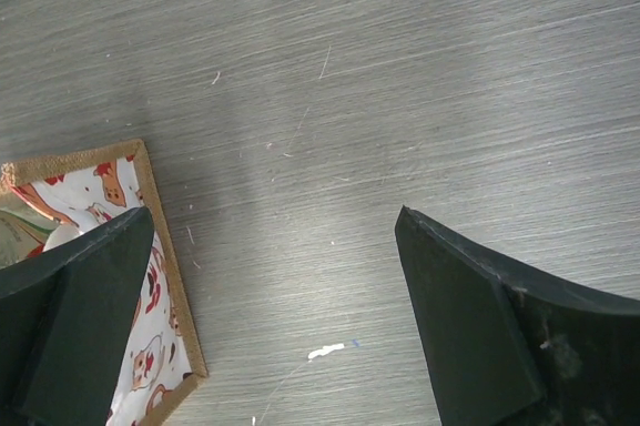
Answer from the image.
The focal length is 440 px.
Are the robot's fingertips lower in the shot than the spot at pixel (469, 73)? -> Yep.
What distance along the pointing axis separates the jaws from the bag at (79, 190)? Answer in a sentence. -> To be level with the bag at (79, 190), the gripper must still advance 3.3 inches.
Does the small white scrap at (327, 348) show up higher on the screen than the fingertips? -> Nope.
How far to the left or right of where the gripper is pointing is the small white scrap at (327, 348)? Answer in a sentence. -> Measured left/right from the fingertips, the small white scrap at (327, 348) sits 1.7 inches right.
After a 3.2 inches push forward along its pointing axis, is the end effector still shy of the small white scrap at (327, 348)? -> Nope
